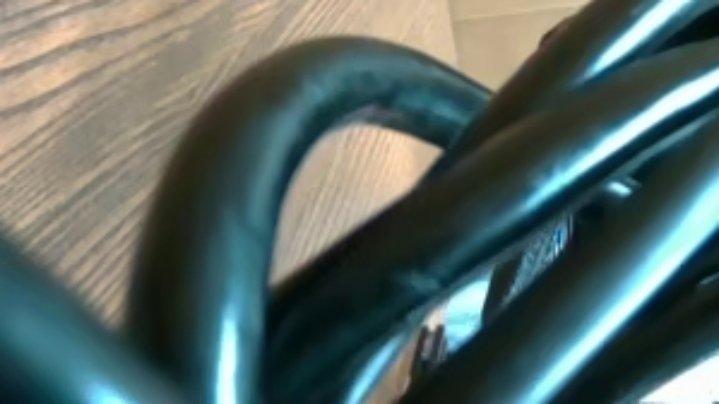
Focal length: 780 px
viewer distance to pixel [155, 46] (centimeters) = 28.4
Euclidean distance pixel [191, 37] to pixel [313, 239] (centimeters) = 14.2
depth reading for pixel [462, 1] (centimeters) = 92.2
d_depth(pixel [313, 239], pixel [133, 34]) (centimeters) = 14.7
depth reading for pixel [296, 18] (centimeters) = 42.4
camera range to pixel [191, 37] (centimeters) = 31.0
